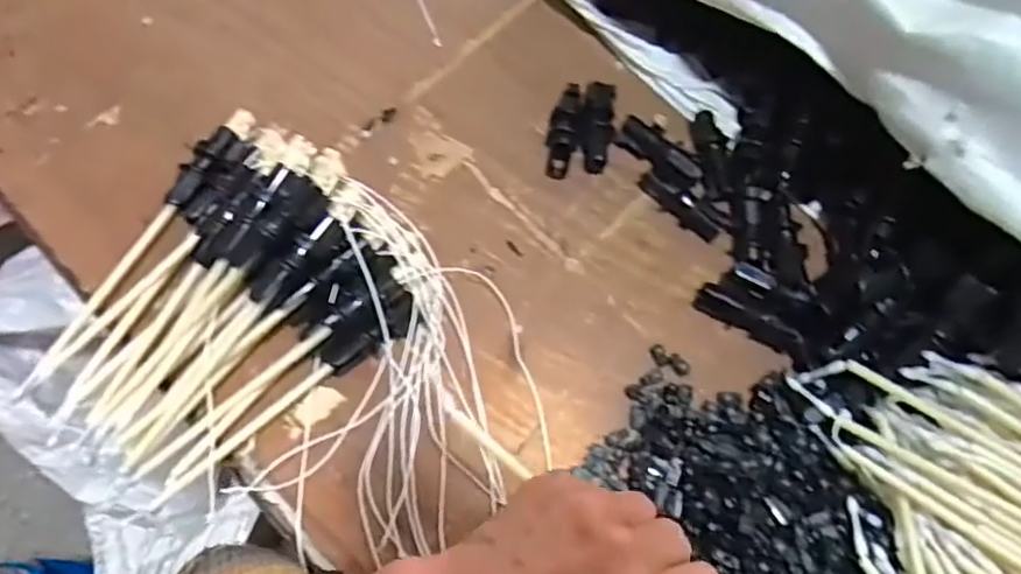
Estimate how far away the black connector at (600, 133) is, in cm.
51.1
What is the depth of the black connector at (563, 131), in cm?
50.5
